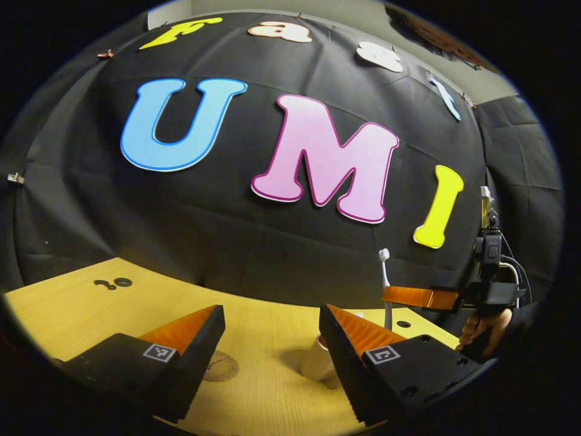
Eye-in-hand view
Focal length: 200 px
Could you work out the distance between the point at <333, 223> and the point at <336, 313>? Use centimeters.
Around 35.6cm, point to point.
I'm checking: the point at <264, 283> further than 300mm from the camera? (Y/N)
Y
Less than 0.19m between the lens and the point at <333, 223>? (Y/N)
N
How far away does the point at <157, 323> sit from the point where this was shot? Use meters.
It's roughly 0.256m from the lens.
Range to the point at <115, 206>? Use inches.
14.4in or so.
